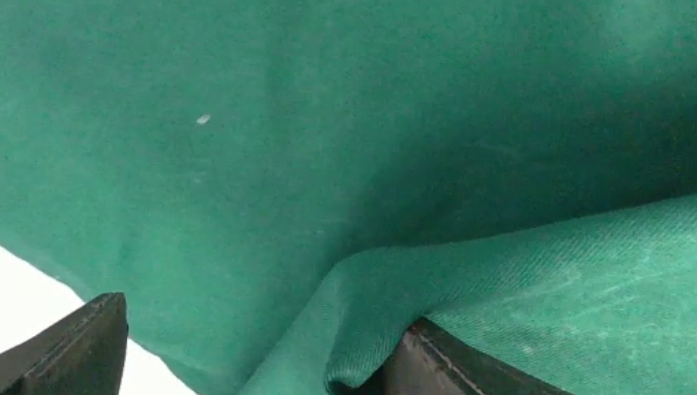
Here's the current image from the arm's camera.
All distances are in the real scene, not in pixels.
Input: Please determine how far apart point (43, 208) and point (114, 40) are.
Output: It's about 9.9 centimetres.
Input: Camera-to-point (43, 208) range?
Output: 23.8 centimetres, roughly.
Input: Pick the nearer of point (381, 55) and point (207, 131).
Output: Point (381, 55) is the nearer one.
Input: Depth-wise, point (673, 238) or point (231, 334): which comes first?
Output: The closer one is point (673, 238).
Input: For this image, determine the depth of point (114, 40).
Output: Its depth is about 17.8 centimetres.
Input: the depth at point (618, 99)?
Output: Roughly 15.6 centimetres from the viewpoint.
